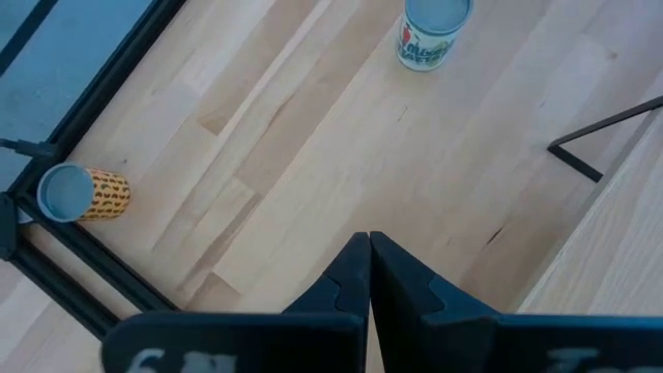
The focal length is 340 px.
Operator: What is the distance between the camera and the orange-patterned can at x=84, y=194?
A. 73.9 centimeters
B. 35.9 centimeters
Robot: B
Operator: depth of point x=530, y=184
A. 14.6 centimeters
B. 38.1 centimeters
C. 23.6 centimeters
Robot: B
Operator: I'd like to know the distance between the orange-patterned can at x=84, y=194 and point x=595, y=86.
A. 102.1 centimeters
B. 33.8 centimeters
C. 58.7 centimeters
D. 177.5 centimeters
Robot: C
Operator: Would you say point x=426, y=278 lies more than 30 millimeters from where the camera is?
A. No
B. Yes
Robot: B
